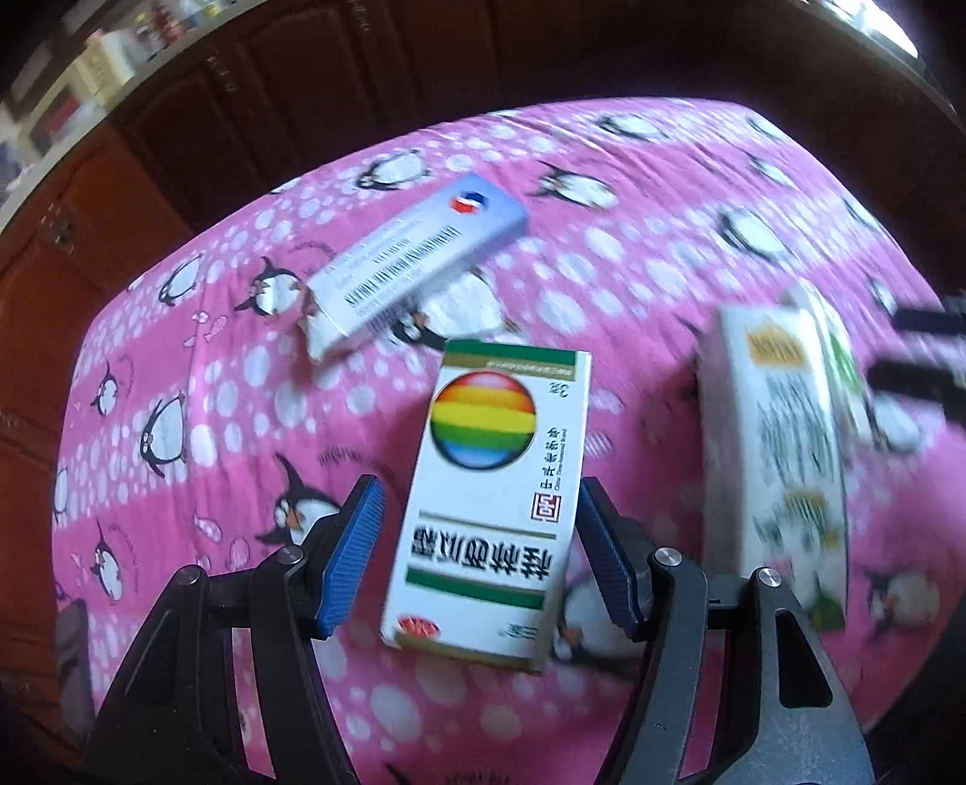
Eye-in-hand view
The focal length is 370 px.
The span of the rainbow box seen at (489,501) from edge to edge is 0.049 metres.
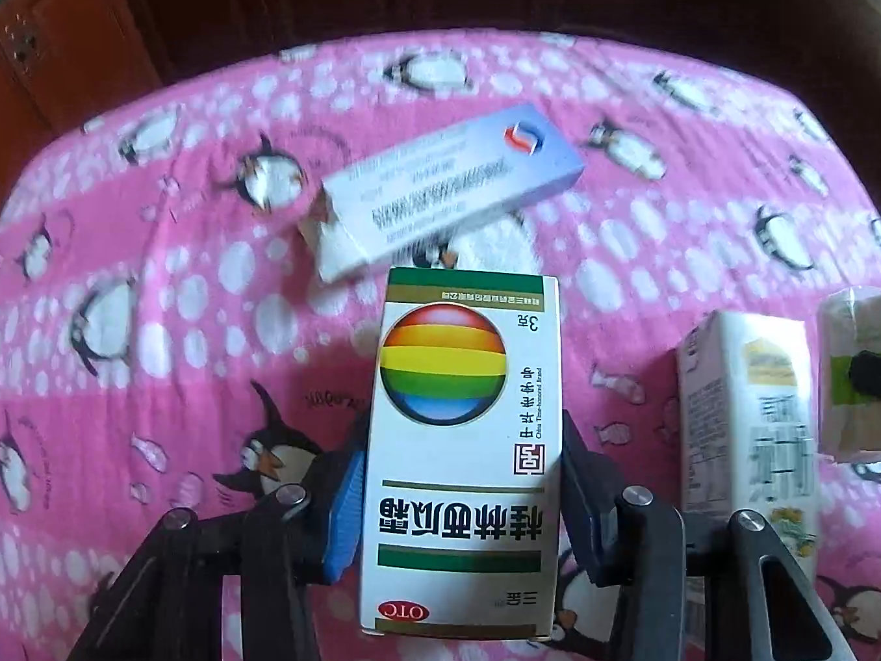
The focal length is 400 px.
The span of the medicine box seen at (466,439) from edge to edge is 0.049 metres.
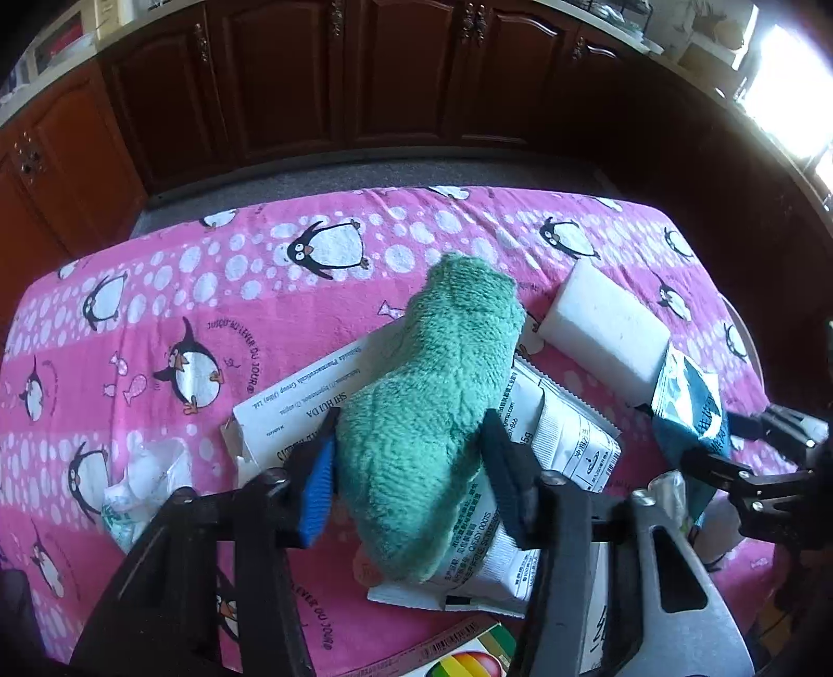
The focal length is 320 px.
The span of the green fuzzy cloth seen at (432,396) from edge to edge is 0.043 metres.
